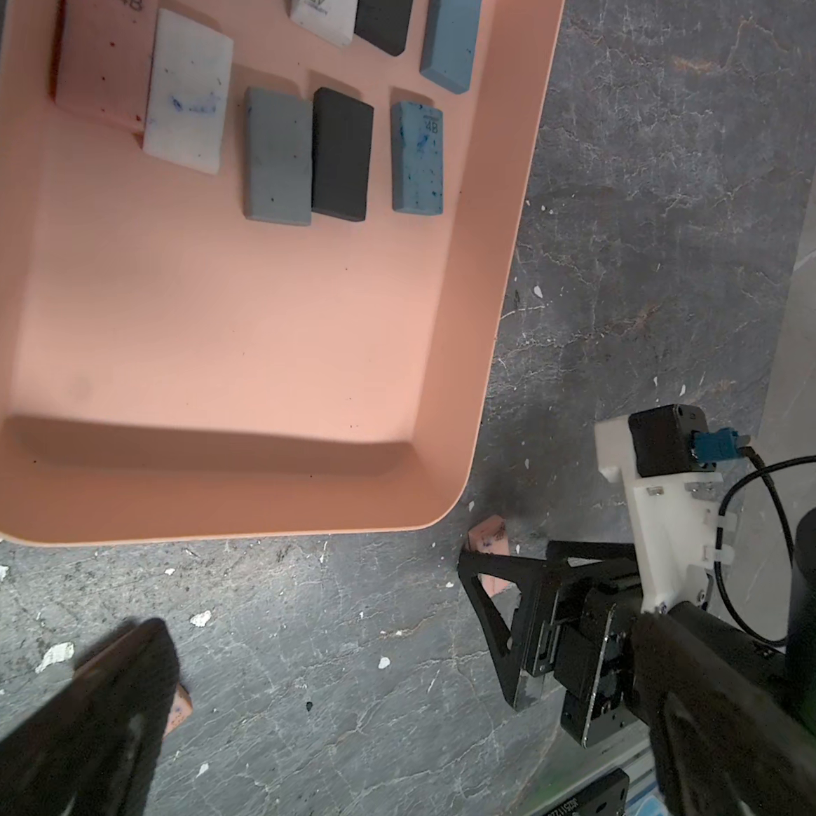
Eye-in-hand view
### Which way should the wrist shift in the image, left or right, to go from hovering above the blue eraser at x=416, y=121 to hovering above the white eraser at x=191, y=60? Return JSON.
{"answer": "left"}

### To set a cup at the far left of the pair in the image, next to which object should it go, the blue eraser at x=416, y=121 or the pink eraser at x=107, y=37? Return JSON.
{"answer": "the pink eraser"}

